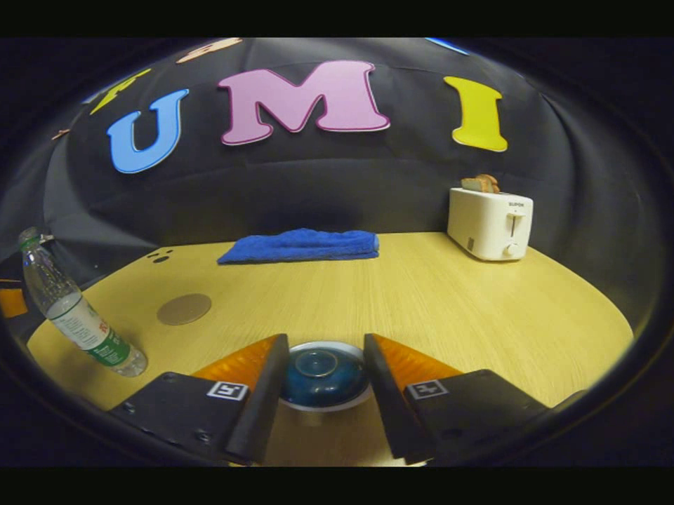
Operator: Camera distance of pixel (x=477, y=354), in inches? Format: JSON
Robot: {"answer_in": 6.3}
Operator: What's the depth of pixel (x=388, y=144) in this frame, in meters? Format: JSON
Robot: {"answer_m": 0.394}
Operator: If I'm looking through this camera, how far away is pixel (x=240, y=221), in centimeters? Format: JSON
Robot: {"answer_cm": 50.6}
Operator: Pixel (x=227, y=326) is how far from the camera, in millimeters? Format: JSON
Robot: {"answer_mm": 230}
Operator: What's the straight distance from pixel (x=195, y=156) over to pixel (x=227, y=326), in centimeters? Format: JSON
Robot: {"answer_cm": 46.3}
